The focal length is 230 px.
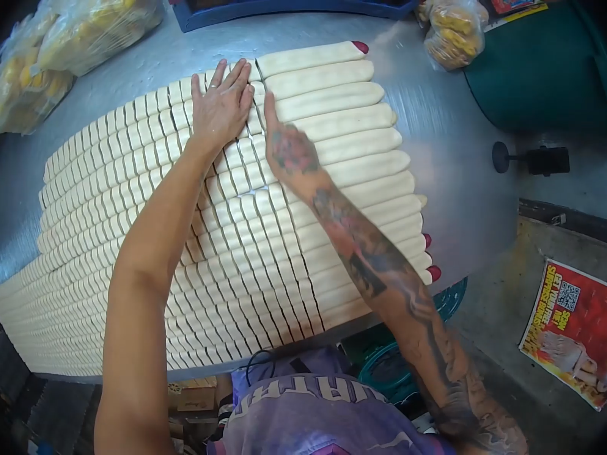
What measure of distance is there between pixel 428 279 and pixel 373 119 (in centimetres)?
42.9

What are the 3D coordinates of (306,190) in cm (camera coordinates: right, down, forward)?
(0.4, -5.2, 32.7)

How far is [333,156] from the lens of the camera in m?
0.457

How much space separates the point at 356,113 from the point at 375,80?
4.85 inches

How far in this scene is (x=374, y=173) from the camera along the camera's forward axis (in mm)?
461

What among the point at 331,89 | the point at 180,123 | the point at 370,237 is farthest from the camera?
the point at 331,89

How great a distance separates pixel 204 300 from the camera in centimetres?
44.9

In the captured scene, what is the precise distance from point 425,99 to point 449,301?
3.419 ft

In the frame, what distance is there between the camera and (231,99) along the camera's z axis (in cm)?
33.9

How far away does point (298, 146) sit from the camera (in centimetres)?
35.0

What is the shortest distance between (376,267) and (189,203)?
0.271 metres

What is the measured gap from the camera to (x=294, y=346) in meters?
0.539

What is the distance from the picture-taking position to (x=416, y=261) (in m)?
0.538

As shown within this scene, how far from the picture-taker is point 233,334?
1.577 feet

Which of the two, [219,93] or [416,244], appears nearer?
[219,93]

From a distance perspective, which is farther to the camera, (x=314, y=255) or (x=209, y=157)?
(x=314, y=255)

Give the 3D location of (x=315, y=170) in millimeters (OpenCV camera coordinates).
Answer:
(18, -85, 341)

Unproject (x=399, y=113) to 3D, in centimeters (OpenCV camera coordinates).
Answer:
(22.6, -27.2, 47.1)

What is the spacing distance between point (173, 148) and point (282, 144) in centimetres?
21.0

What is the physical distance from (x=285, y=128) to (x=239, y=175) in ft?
0.409

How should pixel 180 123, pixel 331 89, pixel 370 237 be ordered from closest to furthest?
pixel 370 237
pixel 180 123
pixel 331 89

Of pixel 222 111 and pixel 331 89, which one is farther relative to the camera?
pixel 331 89

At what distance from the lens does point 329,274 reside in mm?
502
